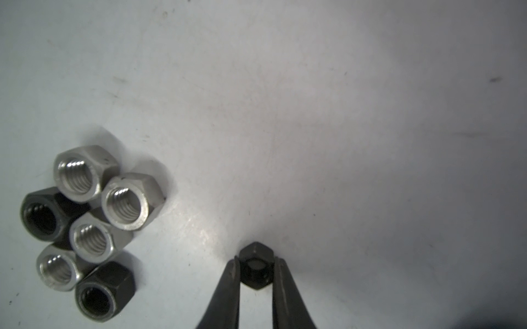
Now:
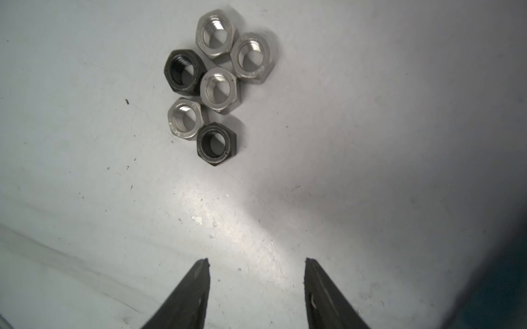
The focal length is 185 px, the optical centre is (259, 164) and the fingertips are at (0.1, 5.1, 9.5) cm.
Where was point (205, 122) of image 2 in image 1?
[83, 273]
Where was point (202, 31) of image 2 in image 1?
[59, 178]
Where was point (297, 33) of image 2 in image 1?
[189, 164]
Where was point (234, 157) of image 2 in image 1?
[133, 296]
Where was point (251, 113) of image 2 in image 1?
[147, 249]
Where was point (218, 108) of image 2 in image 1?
[96, 260]
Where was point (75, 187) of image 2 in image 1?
out of view
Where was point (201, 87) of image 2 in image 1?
[70, 237]
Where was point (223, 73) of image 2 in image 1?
[93, 224]
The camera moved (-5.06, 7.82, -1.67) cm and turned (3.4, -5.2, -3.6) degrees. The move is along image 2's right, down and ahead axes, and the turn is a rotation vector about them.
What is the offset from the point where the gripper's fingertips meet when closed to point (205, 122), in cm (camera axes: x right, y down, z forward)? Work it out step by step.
In image 1: (83, 273)
Lens distortion: small
Without the rotation = (83, 273) rotated by (-3.4, 5.2, 3.6) degrees = (101, 268)
Parallax in y = 268 − 122 = 146 px
Pixels from centre = 268 − 164 = 104 px
Depth = (focal length × move down − pixels from centre × move ahead) ÷ parallax = (185 × 7.82 − 104 × (-1.67)) ÷ 146 = (1446.7 − (-173.68)) ÷ 146 = 1620.38 ÷ 146 = 11.1 cm
Right of the camera ≈ -3.2 cm
Down from the camera ≈ -2.3 cm
Offset = (right, down, depth) − fingertips = (-3.2, -2.3, 11.1) − (0.1, 5.1, 9.5) = (-3.3, -7.4, 1.6) cm
Between the fingers? no
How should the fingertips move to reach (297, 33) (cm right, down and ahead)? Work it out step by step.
In image 1: (189, 164)
Lens distortion: small
Without the rotation = (189, 164) rotated by (-3.4, 5.2, 3.6) degrees = (207, 171)
Parallax in y = 171 − 33 = 138 px
Pixels from centre = 171 − 164 = 7 px
Depth = (focal length × move down − pixels from centre × move ahead) ÷ parallax = (185 × 7.82 − 7 × (-1.67)) ÷ 138 = (1446.7 − (-11.69)) ÷ 138 = 1458.39 ÷ 138 = 10.6 cm
Right of the camera ≈ 2.2 cm
Down from the camera ≈ -7.1 cm
Offset = (right, down, depth) − fingertips = (2.2, -7.1, 10.6) − (0.1, 5.1, 9.5) = (2.1, -12.2, 1.1) cm
Between the fingers? no
